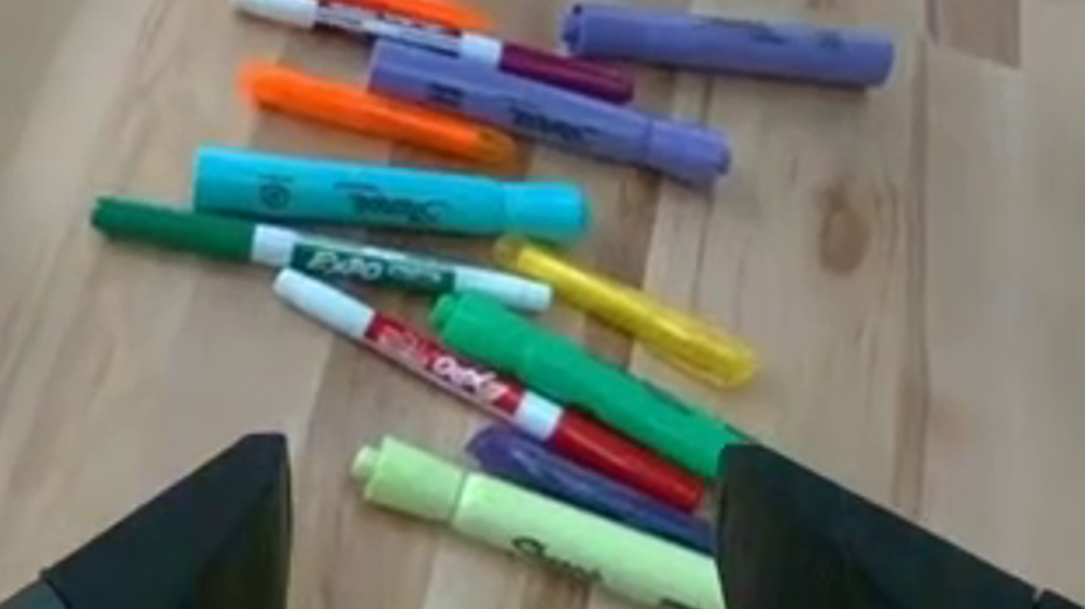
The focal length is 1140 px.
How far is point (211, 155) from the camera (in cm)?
33.5
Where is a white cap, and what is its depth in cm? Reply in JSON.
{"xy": [264, 1], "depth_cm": 37.1}
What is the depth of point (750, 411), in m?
0.348
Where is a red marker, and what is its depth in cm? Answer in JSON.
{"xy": [582, 439], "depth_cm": 32.4}
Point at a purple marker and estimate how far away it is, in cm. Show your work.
Location: (607, 131)
Edge pixels: (373, 64), (727, 163)
Span in pixels = √((727 − 373)² + (163 − 64)²) = 368 px
Real span ≈ 11.9 cm
Depth = focal length × real span ÷ span in pixels = 1140 × 11.9 ÷ 368 = 36.9 cm
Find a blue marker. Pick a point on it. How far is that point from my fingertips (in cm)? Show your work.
Where the fingertips would meet: pixel (528, 503), depth ≈ 11.0 cm
Blue marker: pixel (271, 187), depth ≈ 33.6 cm
Forward = object depth − fingertip depth = 33.6 − 11.0 = 22.6 cm
Right of the fingertips ≈ -5.5 cm
Down from the fingertips ≈ -5.4 cm
Distance = √(forward² + right² + down²) = √(22.6² + (-5.5)² + (-5.4)²) = 23.9 cm
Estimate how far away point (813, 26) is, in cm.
42.2
